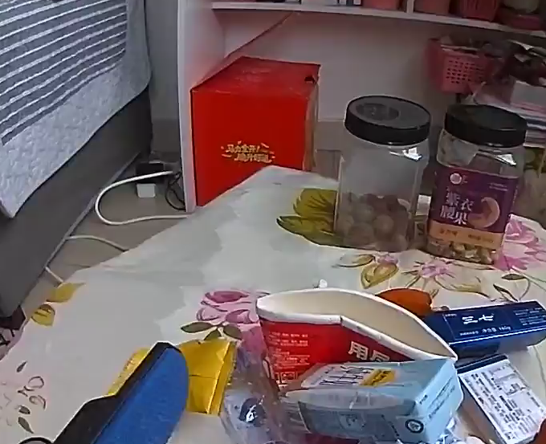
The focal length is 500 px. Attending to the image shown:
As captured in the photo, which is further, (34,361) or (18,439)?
(34,361)

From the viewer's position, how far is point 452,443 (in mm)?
301

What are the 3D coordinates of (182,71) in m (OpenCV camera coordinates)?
(-0.201, -0.312, 1.007)

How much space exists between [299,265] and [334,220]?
7.2 cm

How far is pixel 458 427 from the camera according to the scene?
352 millimetres

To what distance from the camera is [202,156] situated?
1127 mm

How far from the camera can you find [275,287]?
52.7cm

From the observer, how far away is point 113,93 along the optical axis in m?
1.101

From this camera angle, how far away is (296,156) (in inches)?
43.47

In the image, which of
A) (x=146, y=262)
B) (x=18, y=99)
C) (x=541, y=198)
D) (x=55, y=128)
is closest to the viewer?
(x=146, y=262)

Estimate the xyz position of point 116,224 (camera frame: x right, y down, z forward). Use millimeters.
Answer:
(-365, 7, 1109)

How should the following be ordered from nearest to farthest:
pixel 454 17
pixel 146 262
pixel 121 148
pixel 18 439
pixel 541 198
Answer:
pixel 18 439, pixel 146 262, pixel 541 198, pixel 454 17, pixel 121 148

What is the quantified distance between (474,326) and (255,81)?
0.882 metres

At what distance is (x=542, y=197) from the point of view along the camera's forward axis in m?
0.998

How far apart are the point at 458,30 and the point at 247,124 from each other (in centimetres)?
66.7

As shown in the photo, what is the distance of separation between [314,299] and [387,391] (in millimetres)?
120

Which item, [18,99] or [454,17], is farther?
[454,17]

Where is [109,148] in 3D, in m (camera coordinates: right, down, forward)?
(-0.408, -0.175, 1.164)

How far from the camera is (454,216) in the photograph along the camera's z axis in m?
0.523

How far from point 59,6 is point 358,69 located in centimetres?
85.3

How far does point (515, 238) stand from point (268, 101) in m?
0.631

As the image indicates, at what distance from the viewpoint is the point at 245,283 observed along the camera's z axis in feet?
1.751

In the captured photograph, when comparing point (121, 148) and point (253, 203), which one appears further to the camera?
point (121, 148)
